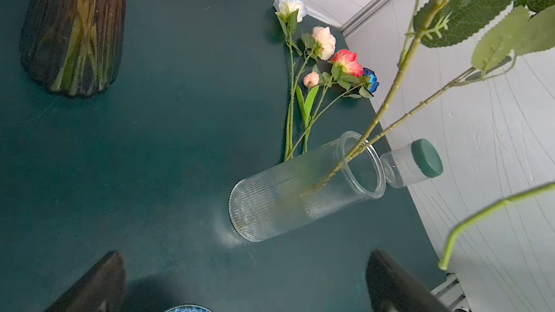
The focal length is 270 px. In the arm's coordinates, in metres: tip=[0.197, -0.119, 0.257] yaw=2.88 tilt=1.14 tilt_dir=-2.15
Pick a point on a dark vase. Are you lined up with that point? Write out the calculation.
Dark vase: pixel (71, 35)
Spot straight below the gripper: (105, 290)
Error right in the image ≈ -0.101 m
Error up in the image ≈ 0.200 m
Image right, in the arm's axes = (cos(yaw), sin(yaw)) = (cos(2.88), sin(2.88)) = (-0.966, 0.259)
Image up, in the arm's axes = (-sin(yaw), cos(yaw)) = (-0.259, -0.966)
Move = error right · image right + error up · image up = -0.101 · (-0.966, 0.259) + 0.200 · (-0.259, -0.966) = (0.046, -0.219) m
New position = tip + move = (0.197, -0.119) + (0.046, -0.219) = (0.243, -0.338) m
Length of the move = √(0.046² + (-0.219)²) = 0.224 m
Lined up (within 0.02 m)? 0.224 ≥ 0.02, so no
